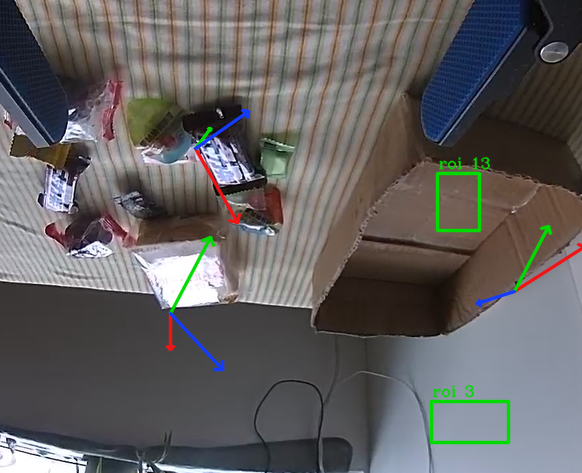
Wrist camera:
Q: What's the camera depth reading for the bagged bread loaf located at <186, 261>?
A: 0.369 meters
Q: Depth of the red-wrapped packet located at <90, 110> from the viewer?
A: 0.240 meters
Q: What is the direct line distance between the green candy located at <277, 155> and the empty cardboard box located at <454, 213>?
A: 0.171 meters
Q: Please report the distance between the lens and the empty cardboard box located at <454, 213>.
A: 0.360 meters
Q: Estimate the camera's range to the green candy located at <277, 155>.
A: 0.300 meters
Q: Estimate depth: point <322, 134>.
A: 0.289 meters
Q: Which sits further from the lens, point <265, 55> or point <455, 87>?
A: point <265, 55>
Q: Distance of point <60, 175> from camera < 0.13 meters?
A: no
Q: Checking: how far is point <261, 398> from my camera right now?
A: 0.814 meters
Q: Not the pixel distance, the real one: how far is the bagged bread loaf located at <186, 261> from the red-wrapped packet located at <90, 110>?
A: 0.169 meters
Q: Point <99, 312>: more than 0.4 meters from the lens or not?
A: yes
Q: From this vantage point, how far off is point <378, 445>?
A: 0.757 meters
